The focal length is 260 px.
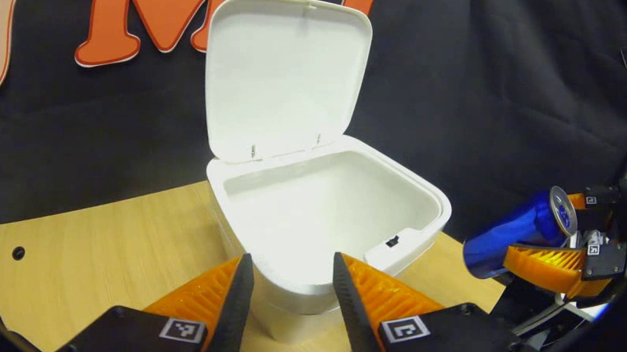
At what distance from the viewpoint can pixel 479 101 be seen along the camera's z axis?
50.0cm

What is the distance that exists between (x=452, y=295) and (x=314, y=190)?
0.438m

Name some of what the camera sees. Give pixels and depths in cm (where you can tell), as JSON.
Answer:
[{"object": "counter", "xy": [102, 256], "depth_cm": 33.6}, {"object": "bin", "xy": [329, 217]}]

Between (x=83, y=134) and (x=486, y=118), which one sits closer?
(x=83, y=134)

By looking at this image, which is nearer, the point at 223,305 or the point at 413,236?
the point at 223,305

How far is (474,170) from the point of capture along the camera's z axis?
562 millimetres

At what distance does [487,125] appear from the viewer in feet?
1.657

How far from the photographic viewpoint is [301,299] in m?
0.147

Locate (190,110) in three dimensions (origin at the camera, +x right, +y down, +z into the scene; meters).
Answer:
(-0.247, -0.147, 0.444)

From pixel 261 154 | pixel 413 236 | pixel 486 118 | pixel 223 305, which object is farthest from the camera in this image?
pixel 486 118

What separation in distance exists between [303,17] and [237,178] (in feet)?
0.646

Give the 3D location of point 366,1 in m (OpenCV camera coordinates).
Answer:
(0.153, -0.499, 0.488)

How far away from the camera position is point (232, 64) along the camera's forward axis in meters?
0.192

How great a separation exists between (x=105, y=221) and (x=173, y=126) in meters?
0.292

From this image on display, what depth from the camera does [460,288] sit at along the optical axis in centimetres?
46.2

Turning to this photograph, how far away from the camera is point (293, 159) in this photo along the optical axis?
30.0 centimetres

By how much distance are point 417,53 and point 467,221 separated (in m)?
0.516

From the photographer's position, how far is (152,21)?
0.906 feet
